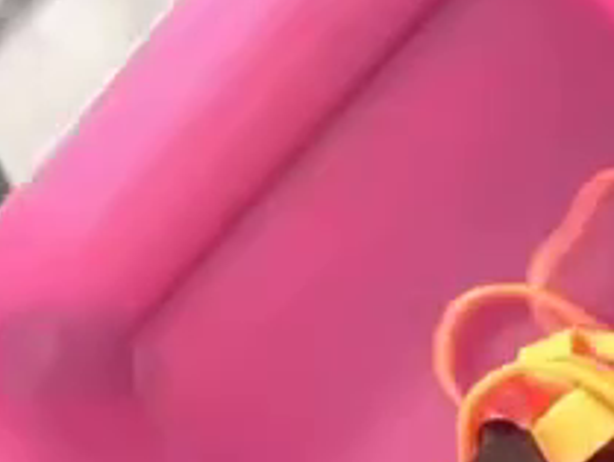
The surface at [189, 442] is how far from the camera? A rough figure will do.
approximately 28 cm
depth of the surface at [377, 310]
A rough figure will do.
approximately 25 cm
Now determine: the surface at [448, 301] or the surface at [195, 384], which is farther from the camera?
the surface at [195, 384]
Need depth of the surface at [69, 72] from the camera. A rough figure will do.
approximately 159 cm
distance from the surface at [377, 310] to the pink basket at [221, 260]? A rough figure will do.
approximately 5 cm
